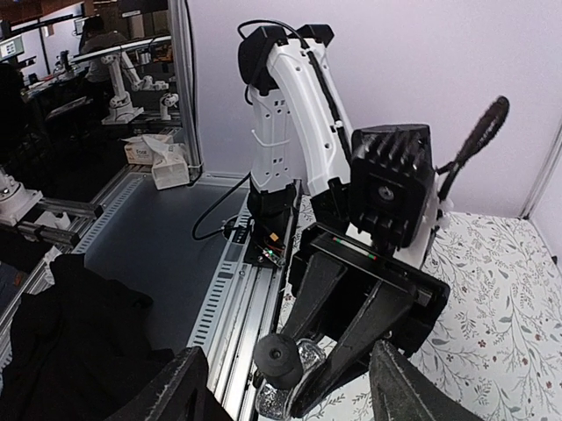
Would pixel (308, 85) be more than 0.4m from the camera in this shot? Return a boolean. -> False
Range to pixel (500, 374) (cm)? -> About 36.7cm.
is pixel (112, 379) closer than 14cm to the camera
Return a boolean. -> False
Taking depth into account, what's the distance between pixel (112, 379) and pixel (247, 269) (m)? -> About 0.323m.
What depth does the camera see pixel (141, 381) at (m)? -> About 0.323m.
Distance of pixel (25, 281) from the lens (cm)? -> About 50.4cm.
